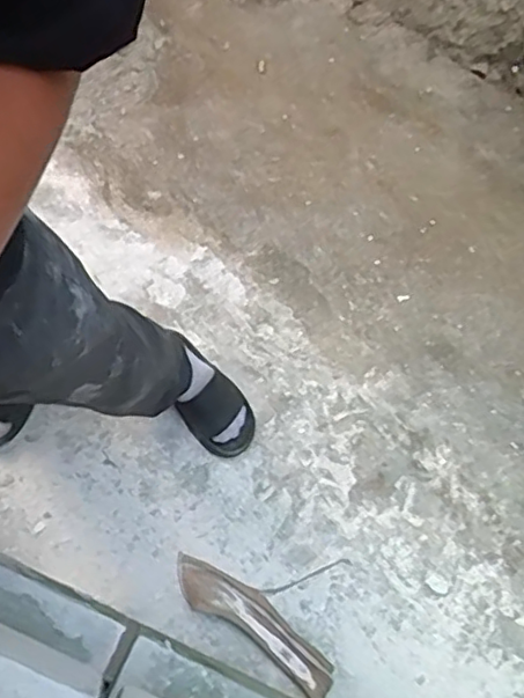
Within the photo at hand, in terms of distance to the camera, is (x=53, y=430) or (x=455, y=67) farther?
(x=455, y=67)

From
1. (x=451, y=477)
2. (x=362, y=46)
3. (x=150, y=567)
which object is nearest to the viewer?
(x=150, y=567)

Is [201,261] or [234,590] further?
[201,261]

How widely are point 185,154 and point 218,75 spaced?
209mm

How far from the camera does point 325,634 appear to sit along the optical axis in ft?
4.129

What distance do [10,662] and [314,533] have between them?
875mm

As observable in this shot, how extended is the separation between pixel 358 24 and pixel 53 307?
1229mm

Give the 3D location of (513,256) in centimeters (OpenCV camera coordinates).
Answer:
(52.3, -19.3, 148.4)

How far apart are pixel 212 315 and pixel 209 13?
0.691m

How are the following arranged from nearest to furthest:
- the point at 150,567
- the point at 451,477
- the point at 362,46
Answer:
the point at 150,567 → the point at 451,477 → the point at 362,46

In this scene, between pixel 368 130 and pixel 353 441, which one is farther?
pixel 368 130

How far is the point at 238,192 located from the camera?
1494 mm

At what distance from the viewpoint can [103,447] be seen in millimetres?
1304

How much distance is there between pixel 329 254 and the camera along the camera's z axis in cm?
145.4

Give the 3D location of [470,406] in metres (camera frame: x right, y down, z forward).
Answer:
(0.415, 0.116, 1.409)

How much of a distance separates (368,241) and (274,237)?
0.196 m

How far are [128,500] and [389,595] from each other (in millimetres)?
517

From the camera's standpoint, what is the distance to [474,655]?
4.227 feet

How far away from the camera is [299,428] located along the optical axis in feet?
4.473

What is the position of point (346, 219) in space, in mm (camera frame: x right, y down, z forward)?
(176, -271, 1474)

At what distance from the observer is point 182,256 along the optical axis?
56.20 inches

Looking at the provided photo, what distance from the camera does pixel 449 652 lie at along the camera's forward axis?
1285mm

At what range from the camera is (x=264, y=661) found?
122.7 centimetres
